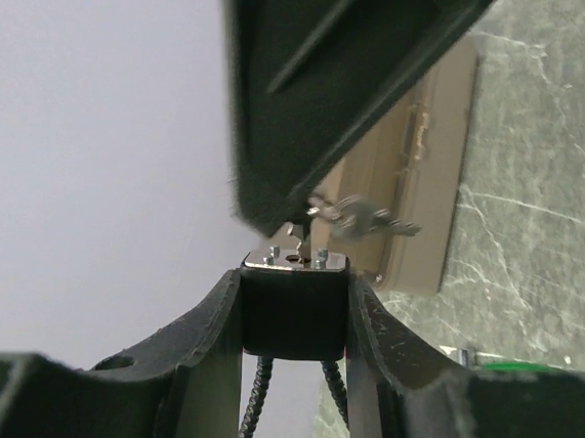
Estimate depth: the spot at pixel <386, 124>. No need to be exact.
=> 0.59 m.
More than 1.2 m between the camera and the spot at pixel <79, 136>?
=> Nope.
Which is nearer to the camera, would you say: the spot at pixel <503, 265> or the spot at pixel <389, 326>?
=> The spot at pixel <389, 326>.
